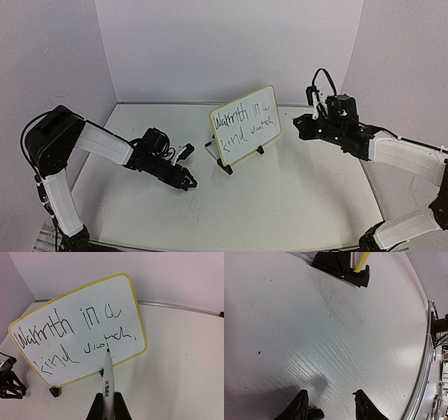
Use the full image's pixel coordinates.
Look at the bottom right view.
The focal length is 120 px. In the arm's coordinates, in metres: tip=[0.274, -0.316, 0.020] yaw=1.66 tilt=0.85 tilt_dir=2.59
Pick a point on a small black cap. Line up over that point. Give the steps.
Small black cap: pixel (315, 413)
Going straight down, the gripper lands at: (323, 389)
Offset right in the picture ≈ -0.011 m
Offset up in the picture ≈ -0.023 m
Picture right, in the arm's axes = (cos(yaw), sin(yaw)) = (cos(1.66), sin(1.66)) = (-0.089, 0.996)
Picture up, in the arm's axes = (-sin(yaw), cos(yaw)) = (-0.996, -0.089)
Move = offset right × picture right + offset up × picture up = -0.011 × (-0.089, 0.996) + (-0.023) × (-0.996, -0.089) = (0.024, -0.009) m
Target = tip + move = (0.274, -0.316) + (0.024, -0.009) = (0.298, -0.325) m
Length of the move = √(0.024² + (-0.009)²) = 0.026 m
Lined up before the move (within 0.02 m)? 0.026 ≥ 0.02, so no
